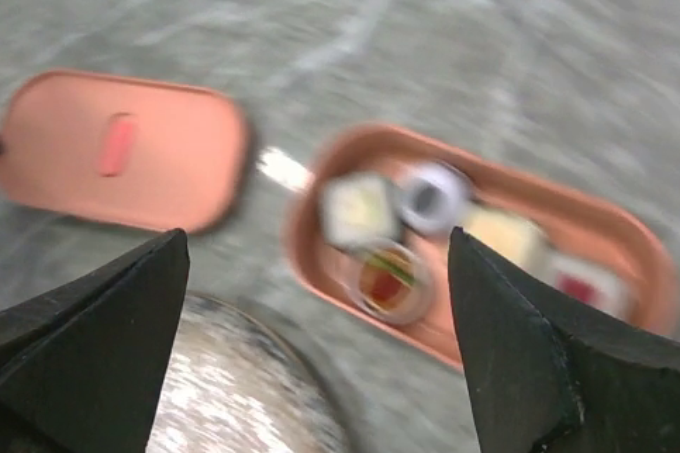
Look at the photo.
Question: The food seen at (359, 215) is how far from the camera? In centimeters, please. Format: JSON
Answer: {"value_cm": 31}

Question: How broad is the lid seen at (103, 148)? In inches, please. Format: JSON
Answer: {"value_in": 4}

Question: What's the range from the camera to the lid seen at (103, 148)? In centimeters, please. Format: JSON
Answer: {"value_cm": 39}

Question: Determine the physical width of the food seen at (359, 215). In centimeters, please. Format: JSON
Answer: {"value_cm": 4}

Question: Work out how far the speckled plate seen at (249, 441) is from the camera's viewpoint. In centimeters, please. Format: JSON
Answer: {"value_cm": 31}

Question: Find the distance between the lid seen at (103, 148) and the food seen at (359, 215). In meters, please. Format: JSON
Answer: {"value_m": 0.20}

